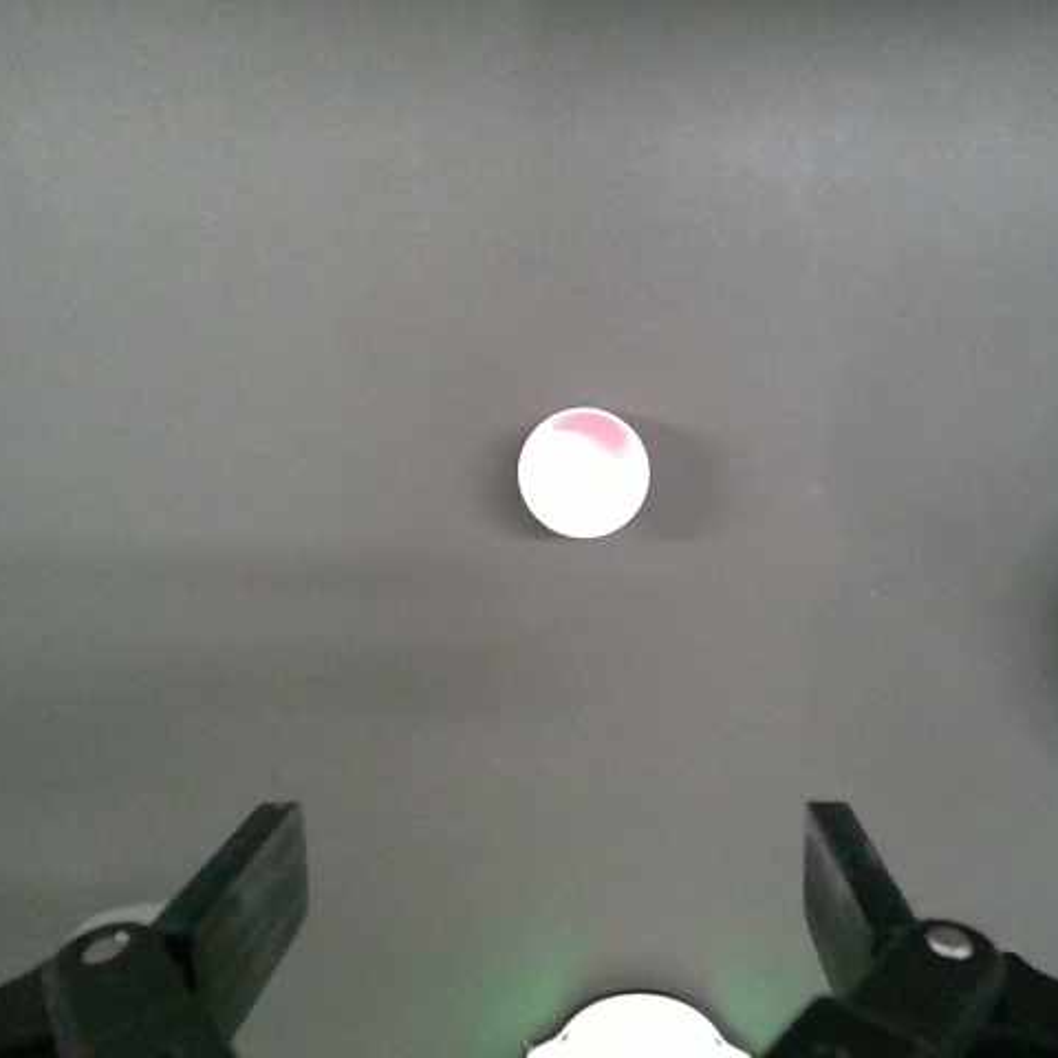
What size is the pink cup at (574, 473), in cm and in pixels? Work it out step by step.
Real size ≈ 8.1 cm
Edges: (516, 473), (649, 473)
Size in pixels = 649 - 516 = 133 px
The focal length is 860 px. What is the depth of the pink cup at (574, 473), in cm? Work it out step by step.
Distance from the camera = focal length · real size / size in pixels = 860 · 8.1 / 133 = 52.4 cm
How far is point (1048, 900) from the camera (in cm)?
65.6
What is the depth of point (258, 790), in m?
0.639
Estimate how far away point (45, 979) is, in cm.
10.2
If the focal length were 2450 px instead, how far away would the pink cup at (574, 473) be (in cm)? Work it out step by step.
Distance from the camera = focal length · real size / size in pixels = 2450 · 8.1 / 133 = 149.2 cm
